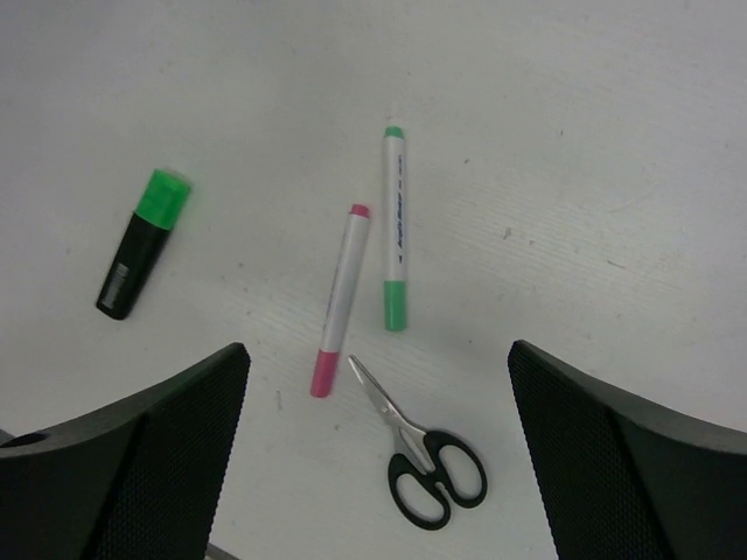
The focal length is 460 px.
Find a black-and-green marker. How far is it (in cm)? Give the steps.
Pixel: (144, 244)
Edges: (107, 314), (175, 175)
Apparent span = √((175 − 107)² + (314 − 175)²) = 155 px
Actual span ≈ 10.6 cm
Distance from the camera = focal length × actual span / apparent span = 460 × 10.6 / 155 = 31.5 cm
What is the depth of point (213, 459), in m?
0.116
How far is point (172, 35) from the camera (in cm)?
30.8
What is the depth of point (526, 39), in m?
0.268
